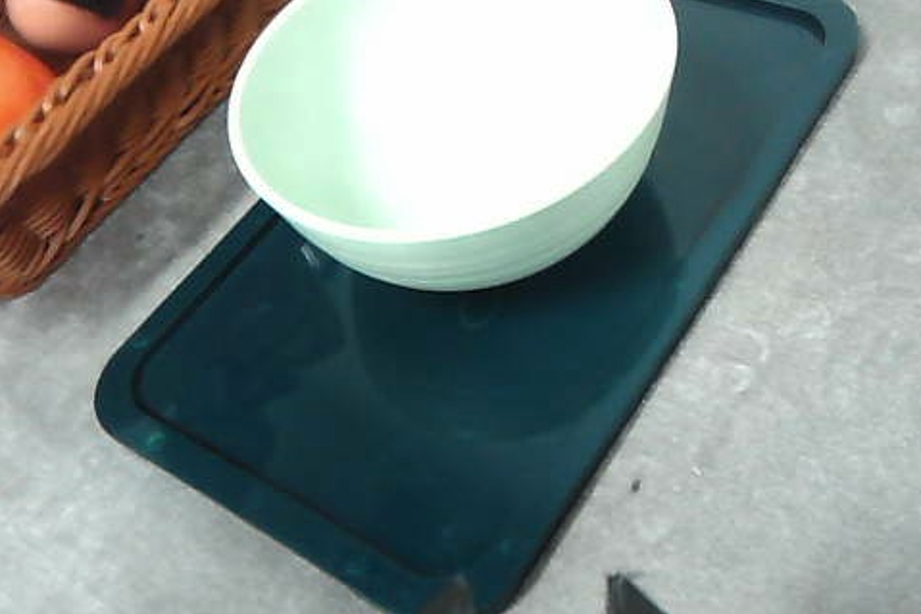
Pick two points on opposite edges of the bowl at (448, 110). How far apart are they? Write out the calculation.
True size ≈ 12.4 cm
Opposite edges: (229, 114), (662, 114)
Size in the image = 662 - 229 = 433 px
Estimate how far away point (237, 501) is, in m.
0.256
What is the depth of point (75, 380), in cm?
30.0
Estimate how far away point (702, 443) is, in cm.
25.0
